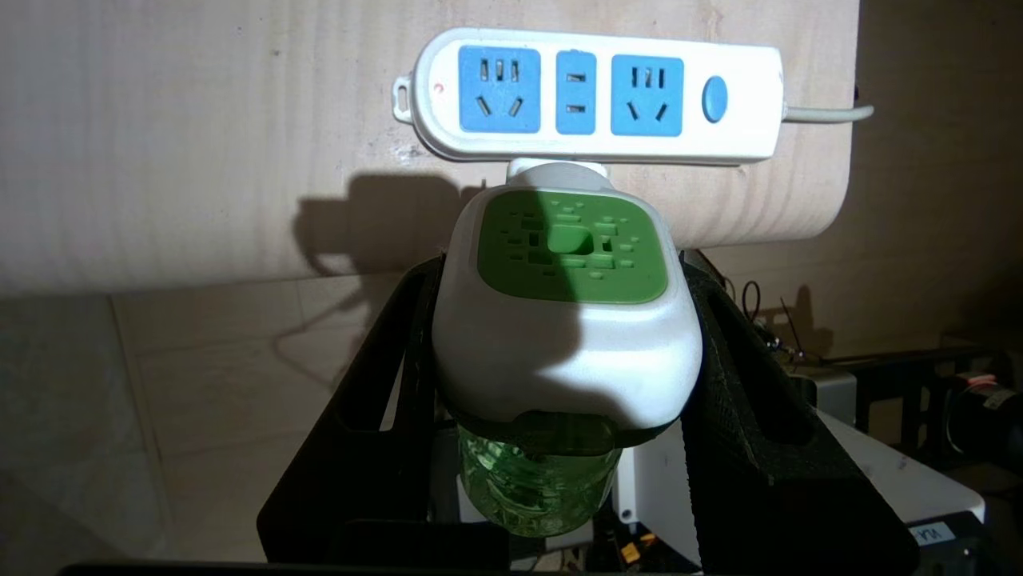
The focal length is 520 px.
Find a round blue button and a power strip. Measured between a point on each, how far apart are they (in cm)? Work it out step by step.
Round blue button: at (715, 90), depth ~ 23.6 cm
Power strip: at (516, 93), depth ~ 22.1 cm
Gap across the image ~ 9.1 cm
Depth gap = 23.6 - 22.1 = 1.5 cm
Distance = sqrt(gap across the image**2 + depth gap**2) = sqrt(9.1**2 + 1.5**2) = 9.2 cm
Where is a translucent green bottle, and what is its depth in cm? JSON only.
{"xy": [538, 494], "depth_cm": 11.8}
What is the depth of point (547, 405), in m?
0.084
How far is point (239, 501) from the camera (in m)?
1.061
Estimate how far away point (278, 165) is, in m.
0.236
